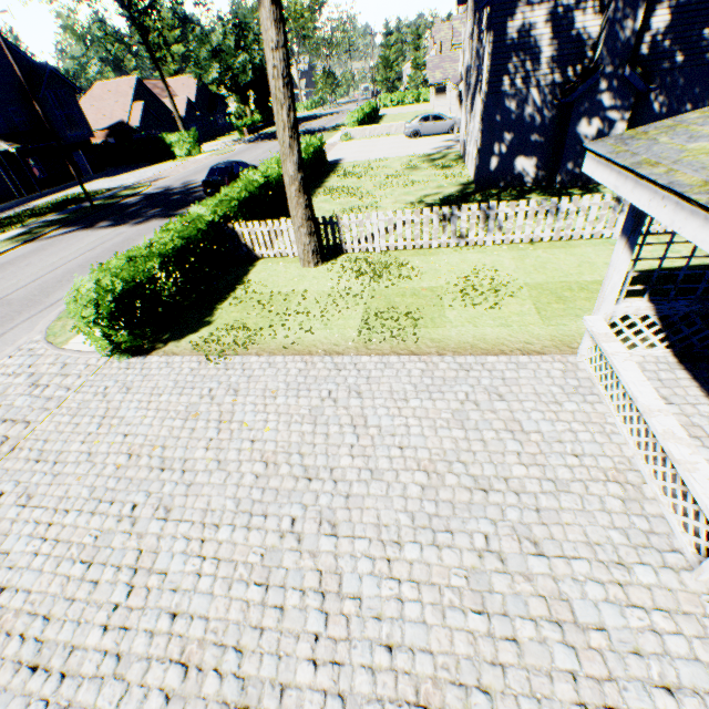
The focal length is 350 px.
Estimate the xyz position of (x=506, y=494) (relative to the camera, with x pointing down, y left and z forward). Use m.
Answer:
(1.89, -2.05, 4.77)

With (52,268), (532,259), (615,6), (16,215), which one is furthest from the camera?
(16,215)

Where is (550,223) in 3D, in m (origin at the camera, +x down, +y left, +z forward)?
(-3.86, -5.75, 10.42)

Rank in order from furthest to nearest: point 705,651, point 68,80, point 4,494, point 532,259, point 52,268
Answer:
1. point 68,80
2. point 52,268
3. point 532,259
4. point 4,494
5. point 705,651

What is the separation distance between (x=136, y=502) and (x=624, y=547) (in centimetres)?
654

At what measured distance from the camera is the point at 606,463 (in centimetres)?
495

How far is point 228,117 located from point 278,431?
2804 inches

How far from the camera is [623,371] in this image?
16.4ft

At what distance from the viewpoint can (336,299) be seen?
9570mm

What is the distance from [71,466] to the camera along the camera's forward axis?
6074mm

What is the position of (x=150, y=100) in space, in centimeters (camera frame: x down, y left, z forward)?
(-3183, 2558, 4438)

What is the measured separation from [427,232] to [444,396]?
6.65m

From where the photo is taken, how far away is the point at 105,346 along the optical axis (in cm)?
876

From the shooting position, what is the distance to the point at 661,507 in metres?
4.38

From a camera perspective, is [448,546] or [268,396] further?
[268,396]

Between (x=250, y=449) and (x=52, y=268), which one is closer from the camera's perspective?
(x=250, y=449)

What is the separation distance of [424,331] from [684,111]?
48.6ft

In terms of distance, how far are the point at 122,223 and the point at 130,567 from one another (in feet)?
65.4

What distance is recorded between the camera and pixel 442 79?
3453cm

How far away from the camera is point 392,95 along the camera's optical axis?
5775 cm

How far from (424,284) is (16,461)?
372 inches

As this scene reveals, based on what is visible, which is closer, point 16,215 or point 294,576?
point 294,576

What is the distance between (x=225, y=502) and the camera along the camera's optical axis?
5.19 m
